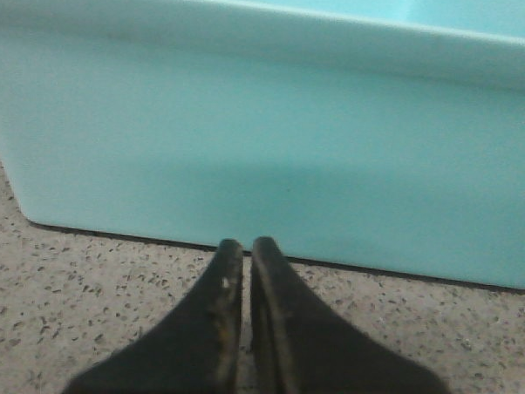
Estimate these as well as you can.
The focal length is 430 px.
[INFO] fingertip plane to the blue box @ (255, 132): 0.037 meters.
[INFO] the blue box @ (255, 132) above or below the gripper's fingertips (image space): Above.
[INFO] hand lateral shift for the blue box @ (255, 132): Right: 0.004 meters.
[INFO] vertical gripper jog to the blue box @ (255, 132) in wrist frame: Up: 0.034 meters.
